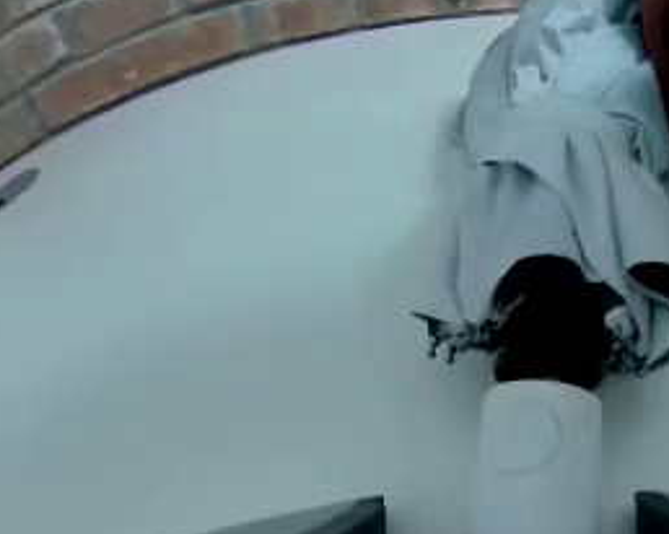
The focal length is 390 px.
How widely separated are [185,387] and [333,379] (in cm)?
6.1

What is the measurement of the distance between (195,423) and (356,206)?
0.126 meters

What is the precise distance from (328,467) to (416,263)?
0.303 ft

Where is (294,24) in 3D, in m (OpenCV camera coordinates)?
(-0.063, -0.274, 0.449)

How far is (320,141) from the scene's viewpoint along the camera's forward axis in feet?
0.899

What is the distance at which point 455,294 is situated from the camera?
0.310 feet

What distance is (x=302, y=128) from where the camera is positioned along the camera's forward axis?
0.296 meters

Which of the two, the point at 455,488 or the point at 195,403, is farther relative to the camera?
the point at 195,403

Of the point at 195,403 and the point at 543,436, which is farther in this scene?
the point at 195,403

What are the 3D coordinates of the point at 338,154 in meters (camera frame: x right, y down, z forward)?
(0.000, -0.071, 0.257)

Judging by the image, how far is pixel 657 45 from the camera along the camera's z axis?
115 mm

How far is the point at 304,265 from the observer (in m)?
0.191

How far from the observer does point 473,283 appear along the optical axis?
3.59 inches

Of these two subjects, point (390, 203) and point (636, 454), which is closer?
point (636, 454)

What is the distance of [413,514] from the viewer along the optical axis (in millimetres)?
104

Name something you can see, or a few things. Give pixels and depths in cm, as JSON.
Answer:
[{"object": "umbrella handle", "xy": [532, 488], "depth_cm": 6.5}]

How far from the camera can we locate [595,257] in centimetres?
7.6

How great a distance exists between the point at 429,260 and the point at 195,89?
0.358 meters
